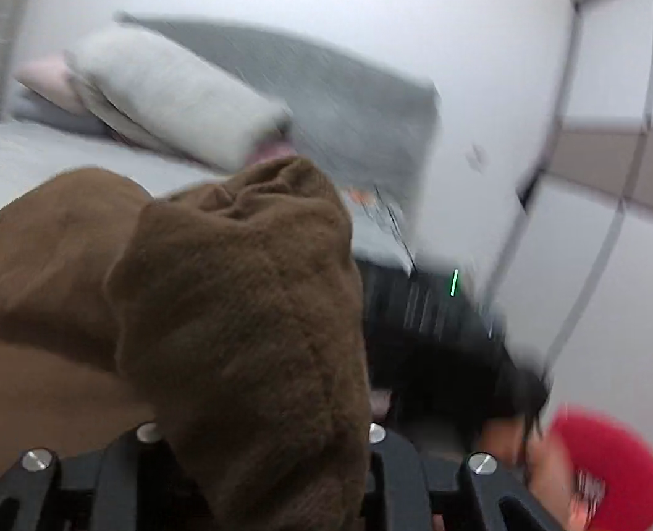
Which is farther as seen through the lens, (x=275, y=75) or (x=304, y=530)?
(x=275, y=75)

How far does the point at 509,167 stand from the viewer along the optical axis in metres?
1.671

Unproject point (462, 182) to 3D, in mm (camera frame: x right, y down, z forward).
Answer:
(656, -389, 1704)

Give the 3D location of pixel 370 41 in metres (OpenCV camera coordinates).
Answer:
(0.242, -1.023, 1.531)

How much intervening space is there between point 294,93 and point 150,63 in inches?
24.71

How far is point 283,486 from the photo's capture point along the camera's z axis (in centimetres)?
6.6

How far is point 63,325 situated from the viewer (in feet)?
0.384

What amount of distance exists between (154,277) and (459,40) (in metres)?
1.917

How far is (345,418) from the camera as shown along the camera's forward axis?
69 mm

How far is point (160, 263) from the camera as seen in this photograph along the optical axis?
0.068 m

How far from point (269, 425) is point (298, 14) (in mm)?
1880

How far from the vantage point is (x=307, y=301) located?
0.237 ft

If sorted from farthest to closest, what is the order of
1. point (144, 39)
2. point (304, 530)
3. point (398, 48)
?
point (398, 48) → point (144, 39) → point (304, 530)

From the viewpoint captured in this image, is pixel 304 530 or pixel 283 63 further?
pixel 283 63

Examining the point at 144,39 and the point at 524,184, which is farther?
the point at 524,184

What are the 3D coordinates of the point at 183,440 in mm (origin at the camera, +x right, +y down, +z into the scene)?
(-29, 37, 70)

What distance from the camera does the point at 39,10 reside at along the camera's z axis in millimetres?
1513

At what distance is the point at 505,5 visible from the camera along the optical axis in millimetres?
1425

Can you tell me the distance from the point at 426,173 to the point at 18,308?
175.1 centimetres

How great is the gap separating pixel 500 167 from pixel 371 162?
25.96 inches

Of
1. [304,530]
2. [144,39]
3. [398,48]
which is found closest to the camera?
[304,530]

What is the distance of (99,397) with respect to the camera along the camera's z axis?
0.109 meters

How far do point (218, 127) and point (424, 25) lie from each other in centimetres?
111.3
